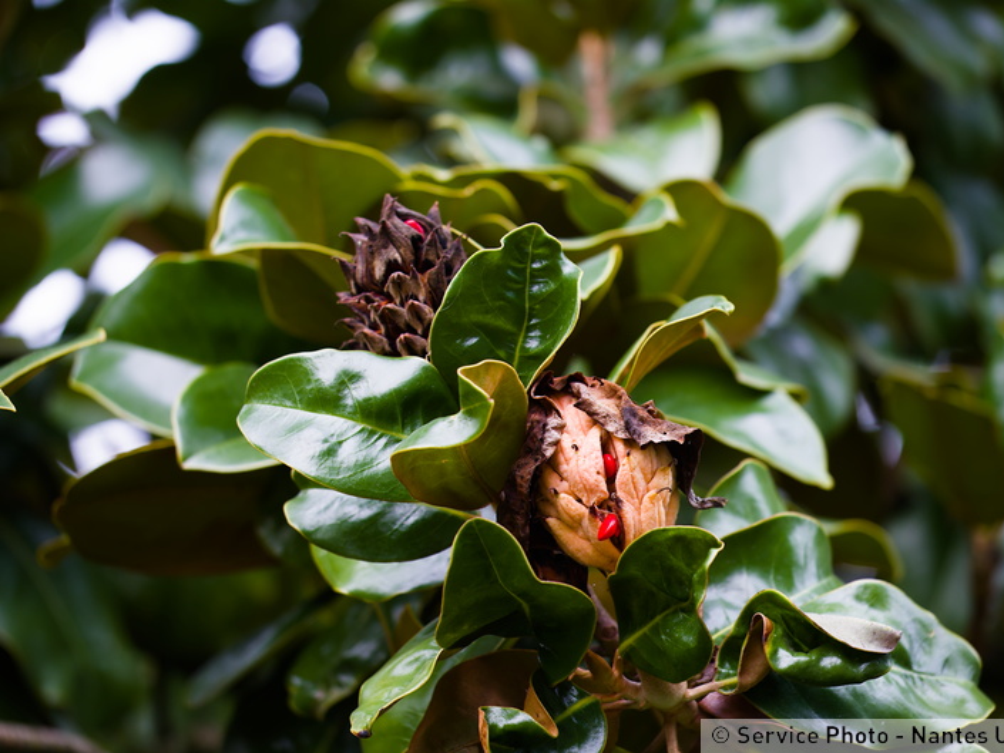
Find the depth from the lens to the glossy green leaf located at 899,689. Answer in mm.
628 mm

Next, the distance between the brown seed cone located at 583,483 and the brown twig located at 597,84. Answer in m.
0.602 m

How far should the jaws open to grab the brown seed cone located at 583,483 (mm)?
64 mm

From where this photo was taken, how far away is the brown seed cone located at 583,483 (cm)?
59.8 cm

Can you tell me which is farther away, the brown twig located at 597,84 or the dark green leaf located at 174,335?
The brown twig

